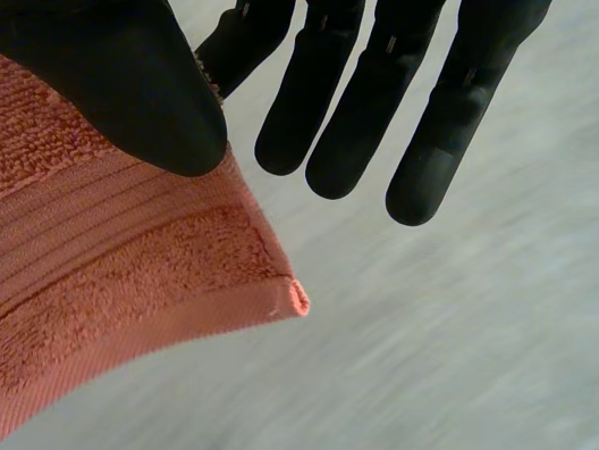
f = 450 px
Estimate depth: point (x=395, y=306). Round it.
59 centimetres

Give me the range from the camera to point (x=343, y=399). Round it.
59 centimetres

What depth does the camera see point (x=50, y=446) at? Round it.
54 centimetres

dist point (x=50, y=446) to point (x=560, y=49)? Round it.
85 centimetres

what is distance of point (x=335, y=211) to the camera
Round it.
57 centimetres

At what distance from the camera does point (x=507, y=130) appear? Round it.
61 centimetres

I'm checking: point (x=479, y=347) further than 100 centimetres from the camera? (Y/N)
N

